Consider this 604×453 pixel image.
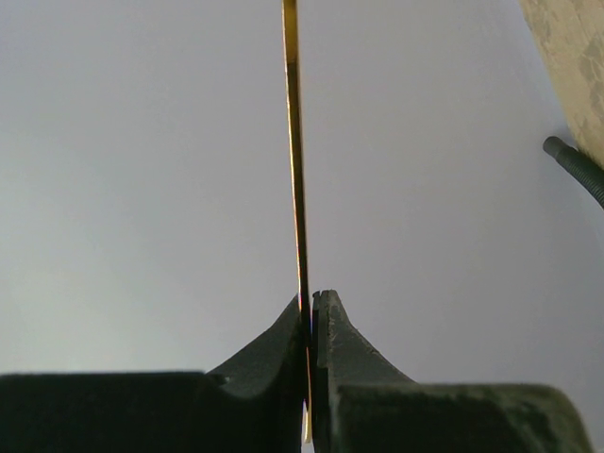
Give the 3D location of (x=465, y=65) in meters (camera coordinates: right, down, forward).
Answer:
(0.217, -0.212, 0.517)

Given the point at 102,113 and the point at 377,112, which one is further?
the point at 102,113

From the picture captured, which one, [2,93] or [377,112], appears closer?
[377,112]

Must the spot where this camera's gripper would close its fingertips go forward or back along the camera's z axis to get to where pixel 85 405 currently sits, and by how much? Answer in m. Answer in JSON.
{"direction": "back", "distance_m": 0.113}

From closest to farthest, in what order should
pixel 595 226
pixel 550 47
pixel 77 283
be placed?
pixel 550 47 → pixel 595 226 → pixel 77 283

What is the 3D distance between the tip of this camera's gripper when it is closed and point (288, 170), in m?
0.412

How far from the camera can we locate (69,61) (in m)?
0.589

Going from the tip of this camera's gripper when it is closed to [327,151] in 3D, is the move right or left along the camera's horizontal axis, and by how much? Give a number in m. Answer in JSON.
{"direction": "right", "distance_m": 0.030}

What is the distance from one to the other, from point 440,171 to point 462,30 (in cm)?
18.5

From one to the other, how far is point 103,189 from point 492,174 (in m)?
0.536

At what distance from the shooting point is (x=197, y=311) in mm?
581

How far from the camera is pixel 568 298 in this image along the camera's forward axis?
51.1 cm

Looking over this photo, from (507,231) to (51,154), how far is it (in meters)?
0.643

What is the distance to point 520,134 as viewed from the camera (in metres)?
0.509

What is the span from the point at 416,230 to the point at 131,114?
423mm

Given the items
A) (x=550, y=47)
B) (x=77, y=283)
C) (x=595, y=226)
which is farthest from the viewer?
(x=77, y=283)

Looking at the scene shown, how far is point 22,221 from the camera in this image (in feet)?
2.027

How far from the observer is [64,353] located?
62.2 cm

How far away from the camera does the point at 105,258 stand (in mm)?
600

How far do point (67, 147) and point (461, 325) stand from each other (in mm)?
605

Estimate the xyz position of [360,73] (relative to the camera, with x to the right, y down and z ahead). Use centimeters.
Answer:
(8.2, -20.9, 55.0)

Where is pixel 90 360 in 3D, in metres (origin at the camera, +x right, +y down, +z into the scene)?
(-0.307, 0.196, 0.616)

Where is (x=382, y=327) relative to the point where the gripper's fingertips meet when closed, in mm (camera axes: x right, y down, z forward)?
(110, 119, 425)

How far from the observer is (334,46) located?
554 millimetres

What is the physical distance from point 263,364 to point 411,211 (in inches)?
19.48

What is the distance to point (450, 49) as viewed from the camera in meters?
0.520

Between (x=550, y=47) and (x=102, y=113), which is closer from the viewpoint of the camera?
(x=550, y=47)
